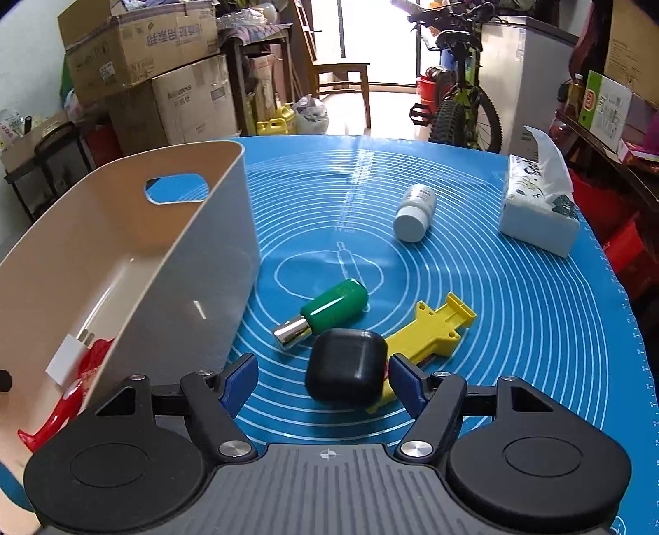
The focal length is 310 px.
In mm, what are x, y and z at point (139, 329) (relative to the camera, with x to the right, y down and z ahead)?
(-78, 16, 110)

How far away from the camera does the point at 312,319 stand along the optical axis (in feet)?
0.72

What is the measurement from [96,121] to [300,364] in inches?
44.15

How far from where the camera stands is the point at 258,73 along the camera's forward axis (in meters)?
1.17

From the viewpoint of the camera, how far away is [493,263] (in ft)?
0.89

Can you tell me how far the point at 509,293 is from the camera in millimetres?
247

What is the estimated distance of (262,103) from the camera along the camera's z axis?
130.1 centimetres

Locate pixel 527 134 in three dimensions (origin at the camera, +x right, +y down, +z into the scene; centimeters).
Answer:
(88.1, -69.0, 101.2)

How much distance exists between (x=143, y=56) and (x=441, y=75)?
1.70 m

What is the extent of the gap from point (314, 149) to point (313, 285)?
0.977 ft

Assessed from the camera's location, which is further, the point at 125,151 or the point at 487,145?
the point at 487,145

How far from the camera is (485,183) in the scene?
0.37 m

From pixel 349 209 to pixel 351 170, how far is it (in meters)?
0.10

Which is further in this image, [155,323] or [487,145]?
[487,145]

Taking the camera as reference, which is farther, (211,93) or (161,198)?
(211,93)

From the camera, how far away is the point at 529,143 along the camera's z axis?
1037mm

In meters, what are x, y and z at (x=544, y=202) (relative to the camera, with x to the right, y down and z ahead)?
(0.226, -0.093, 0.252)

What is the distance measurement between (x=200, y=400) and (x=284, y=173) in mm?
388

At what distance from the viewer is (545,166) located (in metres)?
0.26

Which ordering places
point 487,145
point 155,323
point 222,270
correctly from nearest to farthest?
point 155,323 < point 222,270 < point 487,145

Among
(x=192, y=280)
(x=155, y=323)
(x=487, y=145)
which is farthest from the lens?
(x=487, y=145)

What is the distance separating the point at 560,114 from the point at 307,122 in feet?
4.15

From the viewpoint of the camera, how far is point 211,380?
97 mm
